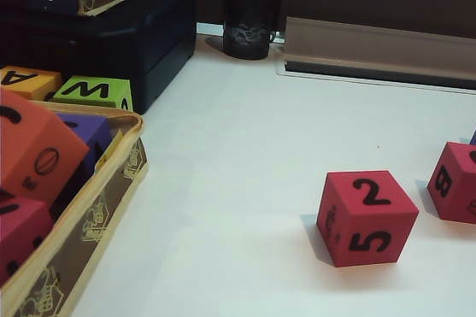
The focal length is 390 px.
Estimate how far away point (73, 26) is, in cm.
35.9
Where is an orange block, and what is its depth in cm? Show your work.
Location: (43, 153)
Edge pixels: (7, 191), (48, 111)
Size in pixels = √((48 − 7)² + (191 − 111)²) = 90 px
Physical size ≈ 5.0 cm
Depth = focal length × physical size ÷ size in pixels = 390 × 5.0 ÷ 90 = 21.7 cm
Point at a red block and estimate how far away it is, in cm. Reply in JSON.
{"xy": [367, 215], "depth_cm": 25.4}
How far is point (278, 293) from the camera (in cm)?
25.8
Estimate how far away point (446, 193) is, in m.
0.337
